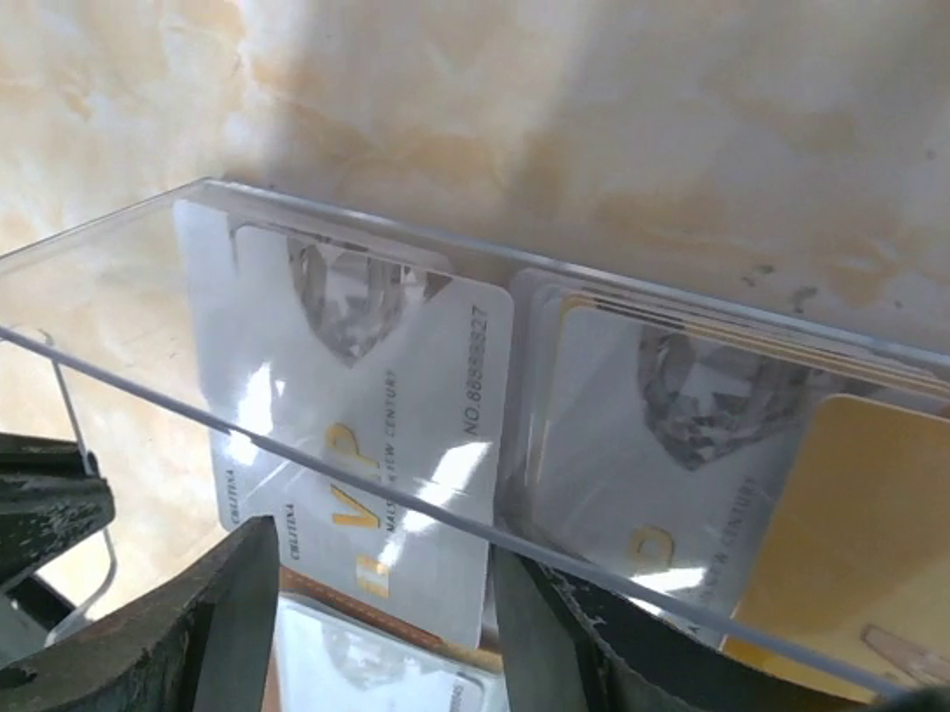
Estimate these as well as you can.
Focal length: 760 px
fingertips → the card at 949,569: 4 inches.
